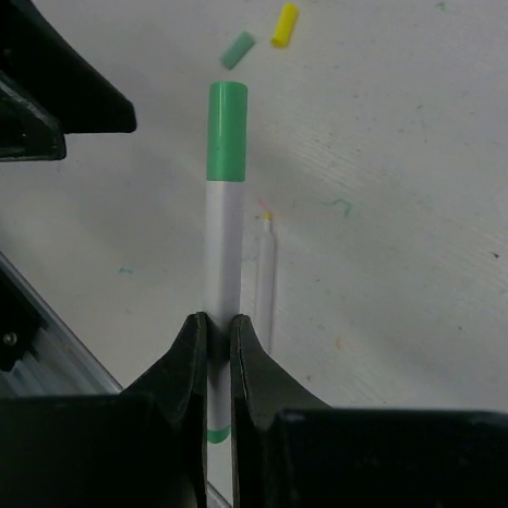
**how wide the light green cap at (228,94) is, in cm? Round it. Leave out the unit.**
1

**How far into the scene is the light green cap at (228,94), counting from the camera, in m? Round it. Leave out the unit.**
0.13

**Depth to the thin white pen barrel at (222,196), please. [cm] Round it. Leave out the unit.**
13

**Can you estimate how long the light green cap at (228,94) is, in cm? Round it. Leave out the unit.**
3

